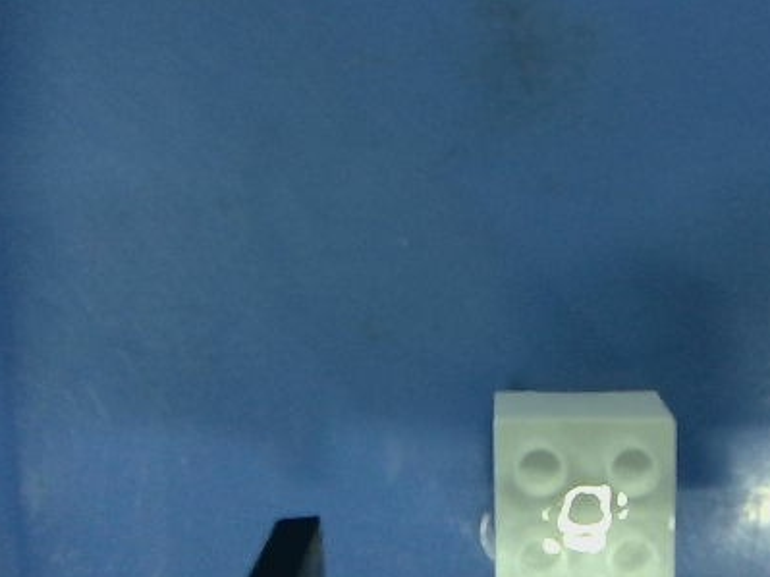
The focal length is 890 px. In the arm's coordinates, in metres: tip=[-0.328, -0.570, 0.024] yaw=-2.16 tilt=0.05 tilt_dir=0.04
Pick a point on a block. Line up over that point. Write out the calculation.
Block: pixel (581, 456)
Spot straight below the gripper: (562, 523)
Offset right in the image ~ 0.003 m
Offset up in the image ~ 0.013 m
Image right, in the arm's axes = (cos(yaw), sin(yaw)) = (cos(-2.16), sin(-2.16)) = (-0.556, -0.831)
Image up, in the arm's axes = (-sin(yaw), cos(yaw)) = (0.831, -0.556)
Move = offset right * image right + offset up * image up = 0.003 * (-0.556, -0.831) + 0.013 * (0.831, -0.556) = (0.009, -0.010) m
Goal = tip + move = (-0.328, -0.570) + (0.009, -0.010) = (-0.319, -0.580) m
Distance to move = sqrt(0.009**2 + (-0.010)**2) = 0.013 m
Lined up already (within 0.02 m)? 0.013 < 0.02, so yes
